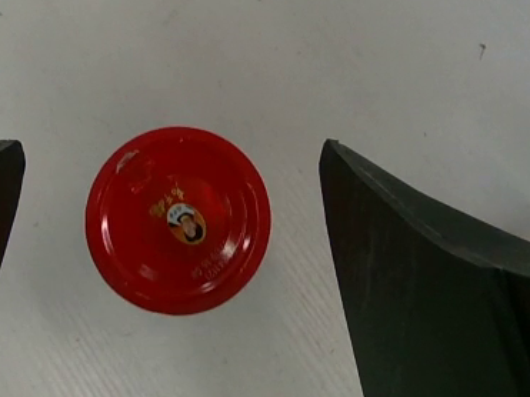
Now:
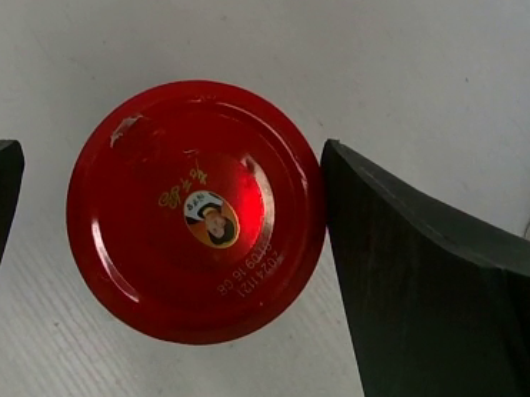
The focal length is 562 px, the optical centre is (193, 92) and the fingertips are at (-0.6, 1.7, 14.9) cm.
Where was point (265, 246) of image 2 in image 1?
[225, 243]
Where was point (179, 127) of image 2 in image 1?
[164, 159]
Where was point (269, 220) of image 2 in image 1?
[228, 225]
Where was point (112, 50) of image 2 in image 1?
[129, 110]
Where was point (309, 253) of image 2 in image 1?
[258, 249]
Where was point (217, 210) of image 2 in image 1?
[191, 218]
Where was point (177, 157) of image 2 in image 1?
[163, 180]
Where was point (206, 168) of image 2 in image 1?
[183, 188]
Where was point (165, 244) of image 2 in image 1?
[153, 242]
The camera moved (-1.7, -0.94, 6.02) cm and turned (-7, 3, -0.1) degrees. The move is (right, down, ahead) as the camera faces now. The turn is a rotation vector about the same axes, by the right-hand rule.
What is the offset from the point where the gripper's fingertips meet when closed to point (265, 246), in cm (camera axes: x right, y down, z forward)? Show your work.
Match in image 1: (225, 243)
Lens distortion: small
Without the rotation = (225, 243) rotated by (7, -3, 0.1) degrees = (195, 171)
Parallax in y = 171 − 246 = -75 px
Pixels from centre = 171 − 92 = 79 px
Depth = (focal length × move down − pixels from centre × move ahead) ÷ parallax = (562 × (-0.94) − 79 × 6.02) ÷ (-75) = (-528.28 − 475.58) ÷ (-75) = -1003.86 ÷ (-75) = 13.4 cm
Right of the camera = (x − centre x) × depth ÷ focal length = (265 − 193) × 13.4 ÷ 562 = 1.7 cm
Down from the camera = (y − centre y) × depth ÷ focal length = (246 − 92) × 13.4 ÷ 562 = 3.7 cm
From the fingertips = (right, down, depth) − fingertips = (1.7, 3.7, 13.4) − (-0.6, 1.7, 14.9) = (2.3, 2.0, -1.5) cm
Between the fingers? maybe
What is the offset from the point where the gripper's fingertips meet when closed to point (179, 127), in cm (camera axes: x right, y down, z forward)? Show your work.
Match in image 1: (164, 159)
Lens distortion: small
Without the rotation = (164, 159) rotated by (7, -3, 0.1) degrees = (135, 90)
Parallax in x = 135 − 179 = -44 px
Pixels from centre = 135 − 193 = -58 px
Depth = (focal length × move right − pixels from centre × move ahead) ÷ parallax = (562 × (-1.7) − (-58) × 6.02) ÷ (-44) = (-955.4 − (-349.16)) ÷ (-44) = -606.24 ÷ (-44) = 13.8 cm
Right of the camera = (x − centre x) × depth ÷ focal length = (179 − 193) × 13.8 ÷ 562 = -0.3 cm
Down from the camera = (y − centre y) × depth ÷ focal length = (127 − 92) × 13.8 ÷ 562 = 0.9 cm
From the fingertips = (right, down, depth) − fingertips = (-0.3, 0.9, 13.8) − (-0.6, 1.7, 14.9) = (0.3, -0.8, -1.1) cm
Between the fingers? maybe
